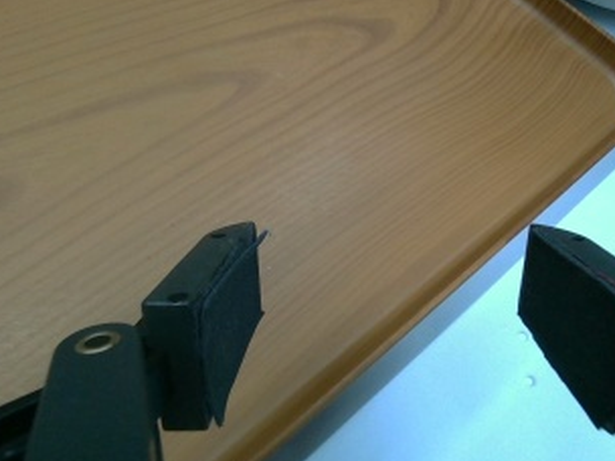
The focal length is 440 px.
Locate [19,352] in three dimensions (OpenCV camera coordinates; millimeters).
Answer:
(-83, 36, 135)

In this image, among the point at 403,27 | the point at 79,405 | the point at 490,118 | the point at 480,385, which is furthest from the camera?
the point at 403,27

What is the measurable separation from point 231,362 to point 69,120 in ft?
0.442

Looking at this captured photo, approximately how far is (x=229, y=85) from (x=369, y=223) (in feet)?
0.276

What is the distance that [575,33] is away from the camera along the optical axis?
0.733 feet

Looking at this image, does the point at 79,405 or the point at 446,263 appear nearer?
the point at 79,405

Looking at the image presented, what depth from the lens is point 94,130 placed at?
0.568 feet

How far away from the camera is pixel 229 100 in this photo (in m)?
0.186

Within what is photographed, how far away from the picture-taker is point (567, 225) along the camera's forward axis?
6.95 inches

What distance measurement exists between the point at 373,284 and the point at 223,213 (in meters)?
0.059

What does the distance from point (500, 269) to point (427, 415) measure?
0.063m

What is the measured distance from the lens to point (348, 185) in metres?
0.172

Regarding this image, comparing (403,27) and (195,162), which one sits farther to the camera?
(403,27)

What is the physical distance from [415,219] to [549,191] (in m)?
0.063

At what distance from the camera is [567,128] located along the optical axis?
0.649ft

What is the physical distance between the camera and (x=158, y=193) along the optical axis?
164mm

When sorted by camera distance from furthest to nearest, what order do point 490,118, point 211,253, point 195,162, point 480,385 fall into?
1. point 490,118
2. point 195,162
3. point 480,385
4. point 211,253

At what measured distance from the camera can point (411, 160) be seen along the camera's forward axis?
0.592 ft

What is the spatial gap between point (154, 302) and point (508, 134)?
0.581ft

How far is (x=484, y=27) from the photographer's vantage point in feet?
0.736

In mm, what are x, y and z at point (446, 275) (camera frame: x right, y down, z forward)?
(51, 17, 157)

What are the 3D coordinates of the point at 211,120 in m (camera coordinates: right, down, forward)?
(-0.038, -0.044, 0.180)

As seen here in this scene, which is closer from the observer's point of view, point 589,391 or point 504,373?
point 589,391
